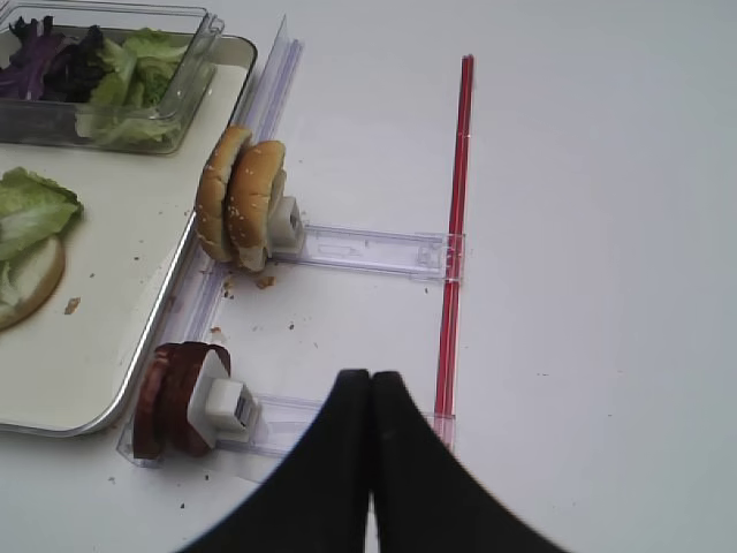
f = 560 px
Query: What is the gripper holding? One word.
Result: Nothing
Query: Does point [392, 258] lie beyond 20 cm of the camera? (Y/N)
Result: Y.
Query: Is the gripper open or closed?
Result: It looks closed.
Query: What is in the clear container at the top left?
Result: It is leafy salad greens, some green and some purple.
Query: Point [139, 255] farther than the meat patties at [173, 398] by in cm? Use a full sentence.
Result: Along the viewing axis, point [139, 255] lies beyond the meat patties at [173, 398] by 11.7 cm.
